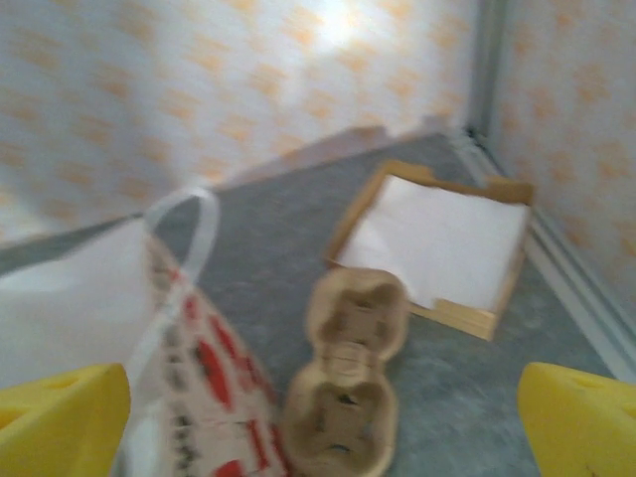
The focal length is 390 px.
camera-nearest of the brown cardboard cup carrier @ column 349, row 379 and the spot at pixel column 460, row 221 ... brown cardboard cup carrier @ column 349, row 379
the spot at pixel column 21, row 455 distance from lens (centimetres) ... 6
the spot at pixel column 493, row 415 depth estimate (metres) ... 0.38
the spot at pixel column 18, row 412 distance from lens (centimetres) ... 7
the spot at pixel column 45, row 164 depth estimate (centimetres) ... 63
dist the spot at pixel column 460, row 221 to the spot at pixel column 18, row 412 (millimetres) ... 515
